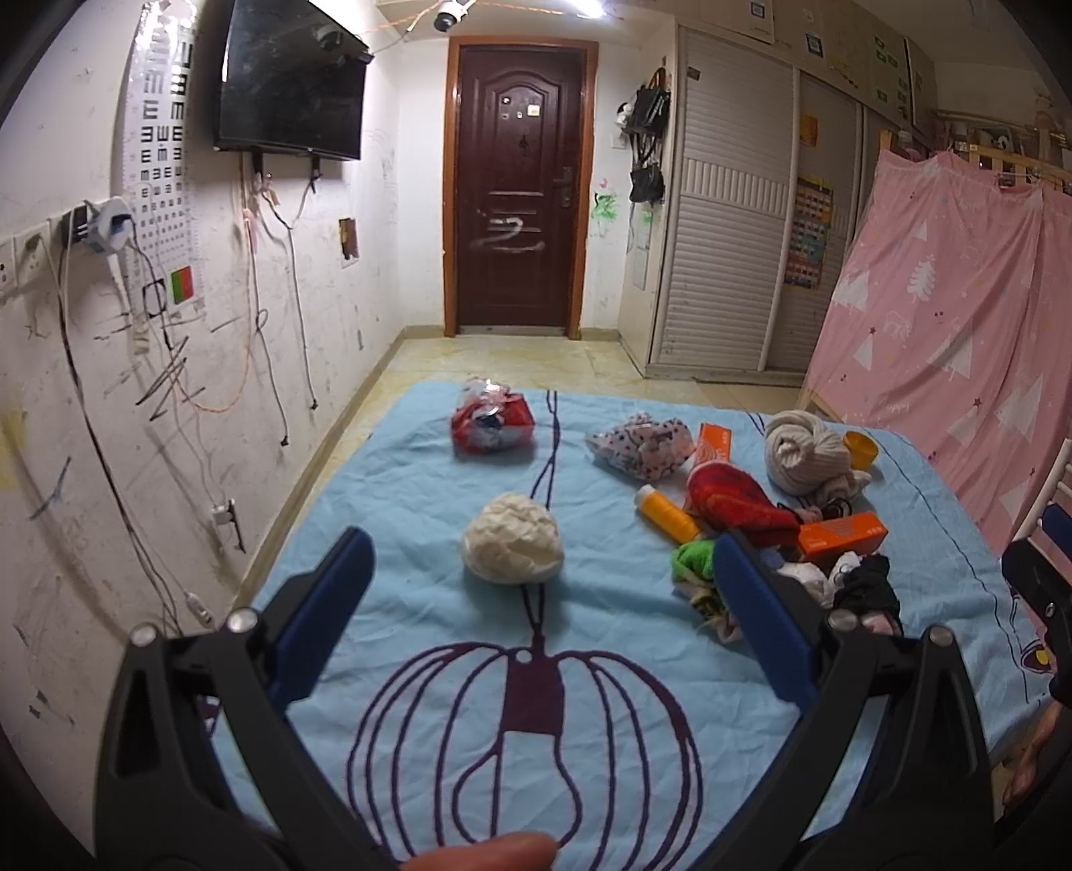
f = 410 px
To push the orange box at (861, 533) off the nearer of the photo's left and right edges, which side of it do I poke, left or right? Left
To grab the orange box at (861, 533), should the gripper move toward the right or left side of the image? Right
